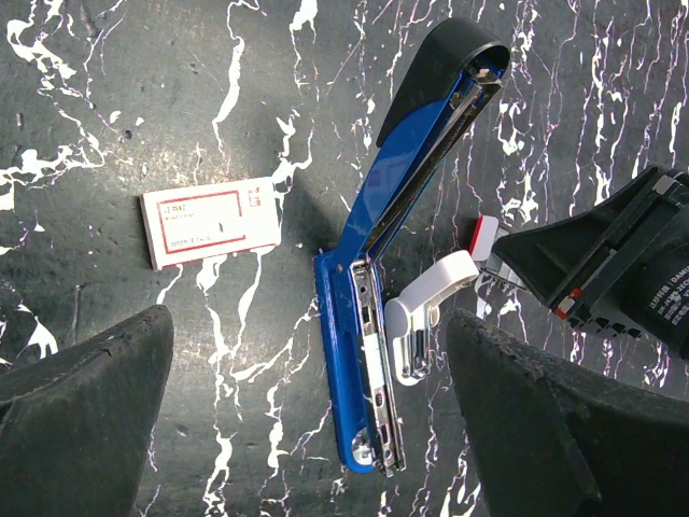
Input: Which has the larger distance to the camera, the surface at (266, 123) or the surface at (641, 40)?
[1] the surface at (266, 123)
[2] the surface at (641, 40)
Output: [2]
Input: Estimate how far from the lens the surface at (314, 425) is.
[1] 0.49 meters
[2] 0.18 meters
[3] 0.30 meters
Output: [3]
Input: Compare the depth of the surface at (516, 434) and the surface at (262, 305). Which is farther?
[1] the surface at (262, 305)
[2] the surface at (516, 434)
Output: [1]
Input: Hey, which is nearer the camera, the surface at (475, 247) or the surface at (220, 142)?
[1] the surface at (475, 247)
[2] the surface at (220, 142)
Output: [2]
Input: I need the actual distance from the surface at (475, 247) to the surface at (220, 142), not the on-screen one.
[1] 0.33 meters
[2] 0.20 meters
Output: [2]
